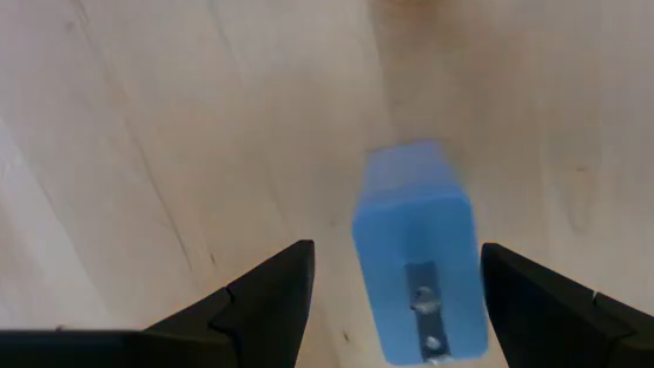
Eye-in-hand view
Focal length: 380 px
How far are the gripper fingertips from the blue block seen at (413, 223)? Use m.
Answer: 0.017 metres
